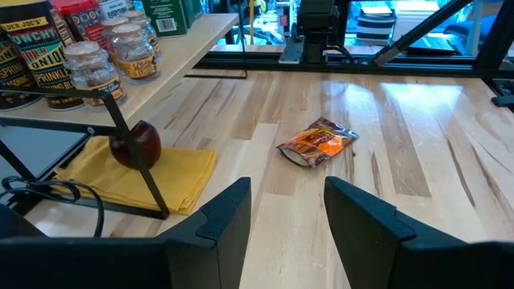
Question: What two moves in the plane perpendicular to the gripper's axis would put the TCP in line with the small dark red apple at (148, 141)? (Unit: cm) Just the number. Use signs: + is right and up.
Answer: [-17.1, -6.4]

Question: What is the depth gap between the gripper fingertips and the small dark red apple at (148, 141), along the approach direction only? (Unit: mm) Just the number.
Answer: 256

